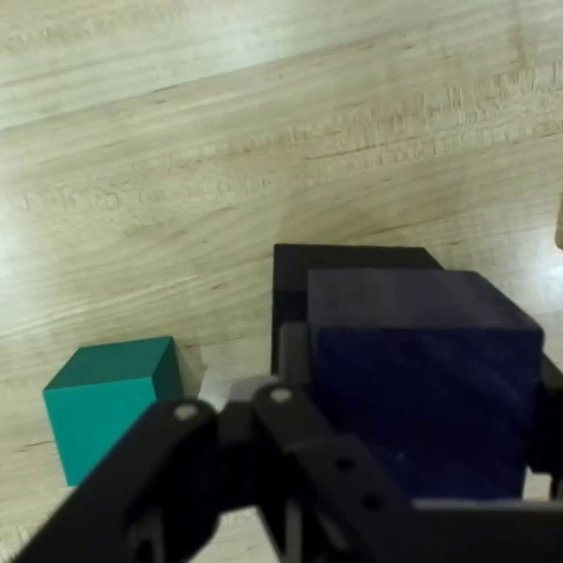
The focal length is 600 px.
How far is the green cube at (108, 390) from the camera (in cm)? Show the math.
Physical span ≈ 6.3 cm
Endpoints: (53, 437), (171, 337)
Apparent span = √((171 − 53)² + (437 − 337)²) = 155 px
Depth = focal length × physical span / apparent span = 600 × 6.3 / 155 = 24.4 cm
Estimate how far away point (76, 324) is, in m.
0.28
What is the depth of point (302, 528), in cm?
10.1
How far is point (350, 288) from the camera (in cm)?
16.1
